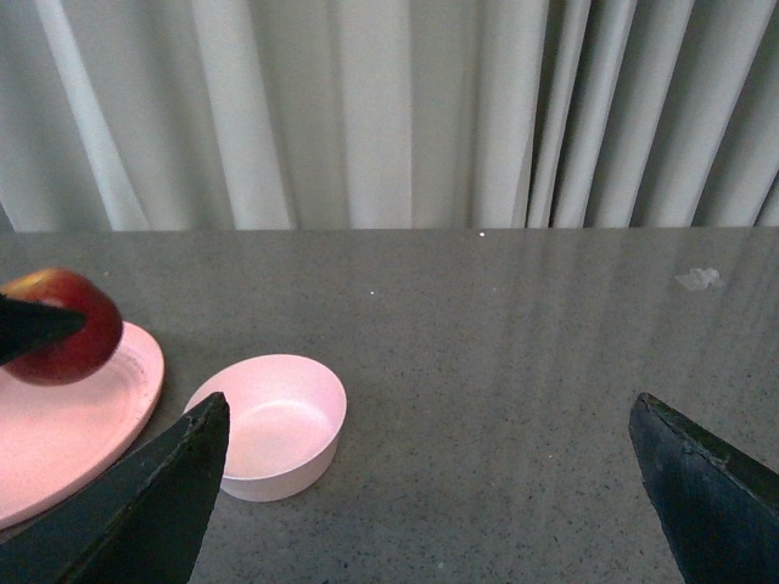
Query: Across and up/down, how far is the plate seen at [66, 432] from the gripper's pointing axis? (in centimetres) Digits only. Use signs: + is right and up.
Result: (-27.6, -22.6)
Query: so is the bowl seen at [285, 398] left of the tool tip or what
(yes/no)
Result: yes
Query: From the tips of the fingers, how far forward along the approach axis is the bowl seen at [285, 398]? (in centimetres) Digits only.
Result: 24.3
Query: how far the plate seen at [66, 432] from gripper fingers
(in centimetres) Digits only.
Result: 41.4
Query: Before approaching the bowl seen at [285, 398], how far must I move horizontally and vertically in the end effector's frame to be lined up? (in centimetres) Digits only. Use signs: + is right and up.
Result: (-9.9, -21.6)
